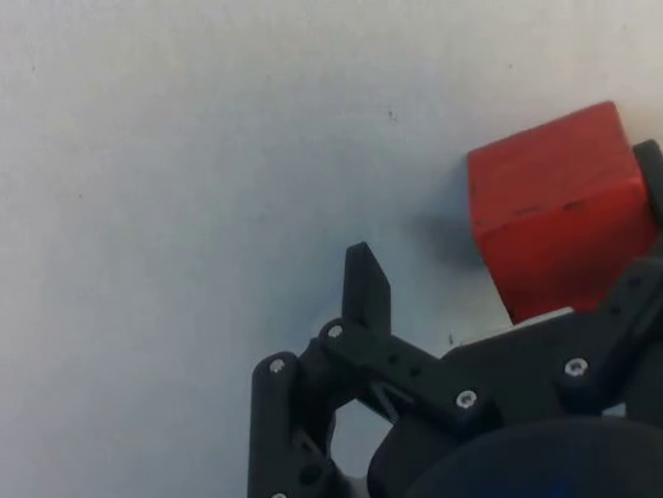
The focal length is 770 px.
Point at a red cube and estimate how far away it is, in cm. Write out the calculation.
Position in the image: (560, 208)
Opposite edges: (477, 248), (645, 186)
Span in pixels = √((645 - 477)² + (248 - 186)²) = 179 px
Physical span ≈ 4.8 cm
Depth = focal length × physical span / span in pixels = 770 × 4.8 / 179 = 20.6 cm
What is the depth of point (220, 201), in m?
0.273
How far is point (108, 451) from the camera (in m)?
0.358
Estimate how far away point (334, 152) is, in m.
0.259
